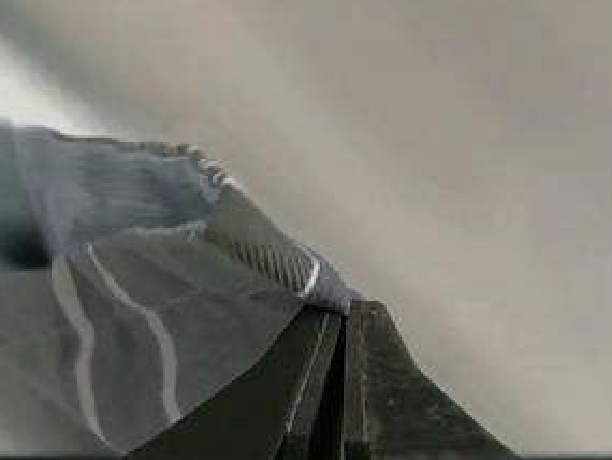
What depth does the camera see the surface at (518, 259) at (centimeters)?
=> 63.9 centimeters.
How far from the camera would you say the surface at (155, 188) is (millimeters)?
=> 208 millimeters.
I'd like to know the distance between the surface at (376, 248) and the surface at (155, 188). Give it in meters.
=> 0.474 meters.
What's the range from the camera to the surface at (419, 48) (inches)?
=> 20.9 inches.
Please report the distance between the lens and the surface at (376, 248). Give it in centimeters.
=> 67.1 centimeters.
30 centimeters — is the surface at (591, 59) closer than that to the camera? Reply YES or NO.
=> NO.
